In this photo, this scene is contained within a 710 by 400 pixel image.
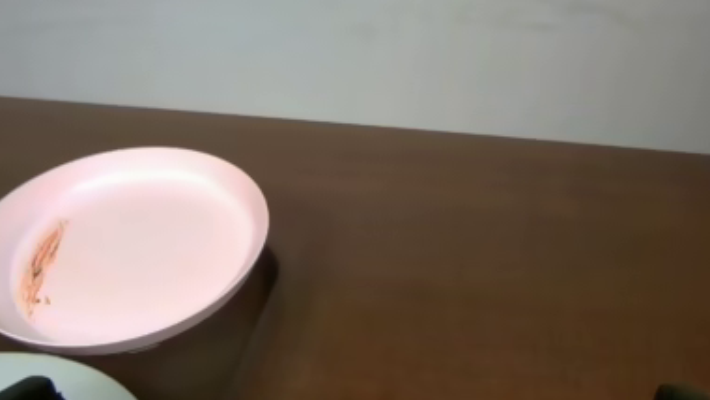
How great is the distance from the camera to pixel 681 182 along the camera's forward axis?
0.54 metres

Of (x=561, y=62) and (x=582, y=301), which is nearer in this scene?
(x=582, y=301)

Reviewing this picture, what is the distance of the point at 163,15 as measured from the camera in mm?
605

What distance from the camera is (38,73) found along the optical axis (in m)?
0.66

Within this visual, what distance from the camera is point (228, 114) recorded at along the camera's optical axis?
646 mm

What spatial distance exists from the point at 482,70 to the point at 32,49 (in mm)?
475

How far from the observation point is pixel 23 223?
0.41m

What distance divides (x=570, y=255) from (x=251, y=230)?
22.8 cm

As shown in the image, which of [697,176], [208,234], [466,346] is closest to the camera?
[466,346]

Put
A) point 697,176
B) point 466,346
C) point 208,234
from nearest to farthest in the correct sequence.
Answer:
point 466,346
point 208,234
point 697,176

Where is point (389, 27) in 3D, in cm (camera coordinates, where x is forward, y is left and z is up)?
(57.9, -3.3, 16.6)

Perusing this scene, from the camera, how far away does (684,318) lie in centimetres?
38.1

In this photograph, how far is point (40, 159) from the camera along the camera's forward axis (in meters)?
0.54

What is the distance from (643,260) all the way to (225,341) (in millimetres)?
297

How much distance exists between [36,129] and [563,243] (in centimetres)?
50.7

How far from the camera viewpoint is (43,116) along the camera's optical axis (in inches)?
24.79

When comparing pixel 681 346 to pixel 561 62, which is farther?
pixel 561 62

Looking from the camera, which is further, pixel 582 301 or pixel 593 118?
pixel 593 118

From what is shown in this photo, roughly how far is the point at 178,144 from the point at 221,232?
0.20 m

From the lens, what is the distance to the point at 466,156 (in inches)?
22.64

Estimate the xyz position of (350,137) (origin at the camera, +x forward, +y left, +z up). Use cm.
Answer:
(60.6, 0.5, 6.3)

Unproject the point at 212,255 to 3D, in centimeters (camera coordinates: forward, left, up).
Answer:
(40.2, 9.5, -3.6)

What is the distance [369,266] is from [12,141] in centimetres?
38.4
